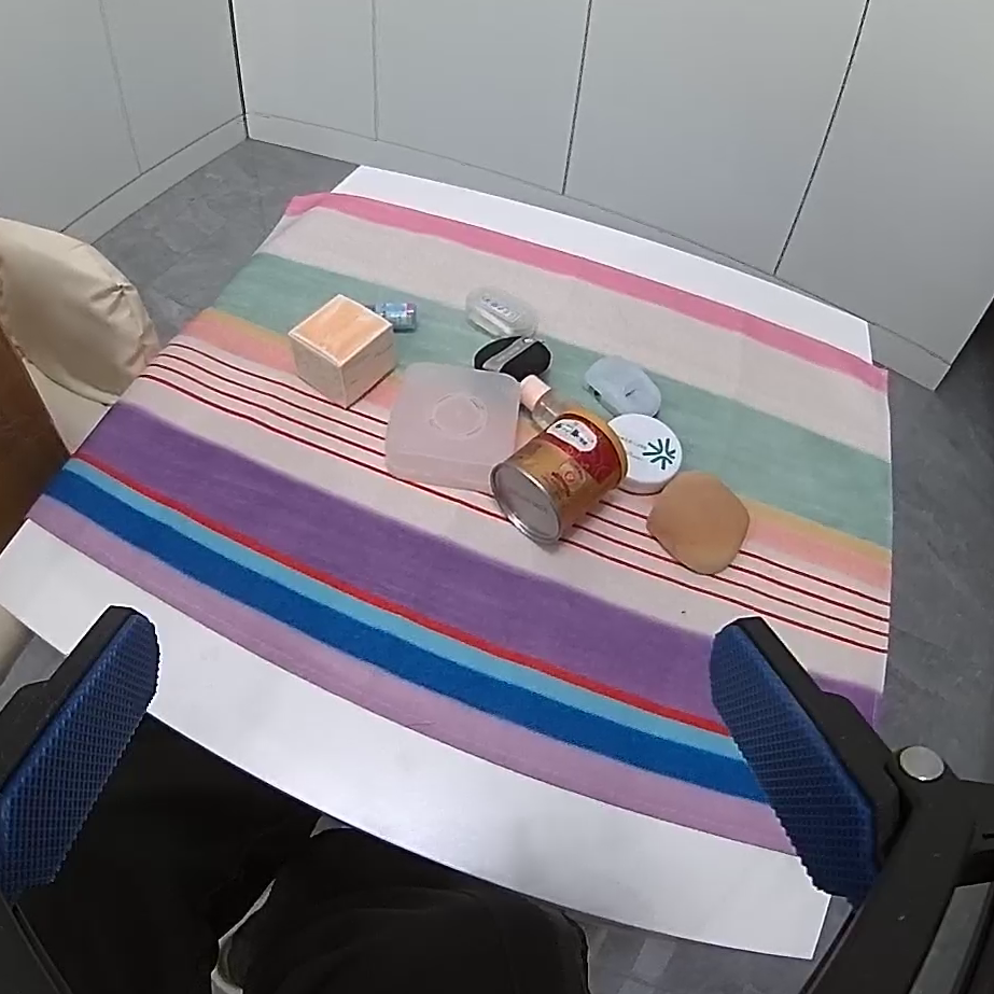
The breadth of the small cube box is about 2.7 inches.
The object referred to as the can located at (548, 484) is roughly 3.1 inches long.
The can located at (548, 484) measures 2.0 inches across.
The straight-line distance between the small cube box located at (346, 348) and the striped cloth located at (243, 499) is 4.5 inches.
